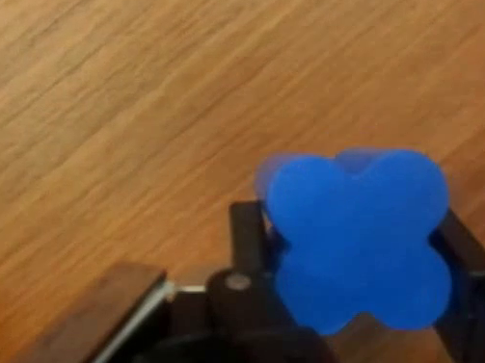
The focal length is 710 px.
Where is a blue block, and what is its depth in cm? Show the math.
Location: (360, 245)
Endpoints: (352, 149), (366, 313)
Apparent span = √((366 − 352)² + (313 − 149)²) = 165 px
Physical span ≈ 3.6 cm
Depth = focal length × physical span / apparent span = 710 × 3.6 / 165 = 15.5 cm
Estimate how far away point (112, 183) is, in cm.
21.3
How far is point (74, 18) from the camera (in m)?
0.21
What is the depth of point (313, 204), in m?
0.14
